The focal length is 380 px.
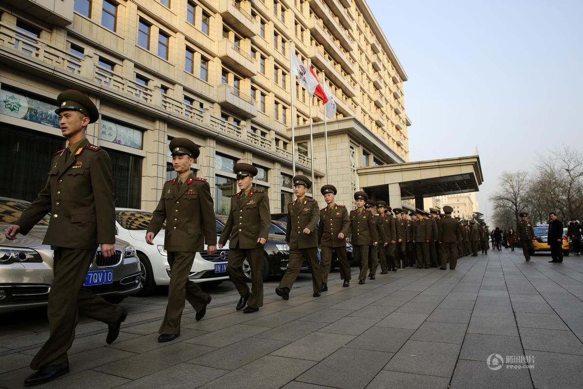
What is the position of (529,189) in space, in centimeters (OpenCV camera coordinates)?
(3282, -64, 5181)

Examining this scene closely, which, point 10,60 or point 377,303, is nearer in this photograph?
point 377,303

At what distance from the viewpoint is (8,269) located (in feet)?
12.5

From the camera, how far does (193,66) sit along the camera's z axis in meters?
22.0

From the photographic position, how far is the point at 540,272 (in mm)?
10414

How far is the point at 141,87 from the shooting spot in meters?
17.2

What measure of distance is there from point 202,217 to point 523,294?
5.51 metres

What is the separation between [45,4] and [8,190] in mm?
6961

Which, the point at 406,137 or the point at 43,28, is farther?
the point at 406,137

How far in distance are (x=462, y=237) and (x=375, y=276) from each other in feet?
37.4

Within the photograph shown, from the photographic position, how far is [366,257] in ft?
28.3

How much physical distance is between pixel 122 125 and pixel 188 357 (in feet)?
48.3

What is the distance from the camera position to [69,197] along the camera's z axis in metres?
3.03

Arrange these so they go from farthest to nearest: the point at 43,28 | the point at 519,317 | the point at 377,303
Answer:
the point at 43,28 > the point at 377,303 > the point at 519,317

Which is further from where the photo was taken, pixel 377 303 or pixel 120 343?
pixel 377 303

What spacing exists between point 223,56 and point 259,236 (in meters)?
20.7

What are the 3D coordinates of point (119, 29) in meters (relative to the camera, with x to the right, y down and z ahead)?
(-8.04, -7.72, 17.58)

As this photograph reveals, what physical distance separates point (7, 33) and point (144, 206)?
7.53 metres

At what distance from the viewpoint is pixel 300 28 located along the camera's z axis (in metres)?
34.6

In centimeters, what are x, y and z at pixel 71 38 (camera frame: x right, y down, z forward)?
(-896, -633, 1527)

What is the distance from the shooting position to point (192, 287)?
429cm

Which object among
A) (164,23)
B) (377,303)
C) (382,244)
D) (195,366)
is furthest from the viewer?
(164,23)

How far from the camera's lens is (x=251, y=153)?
23422 mm
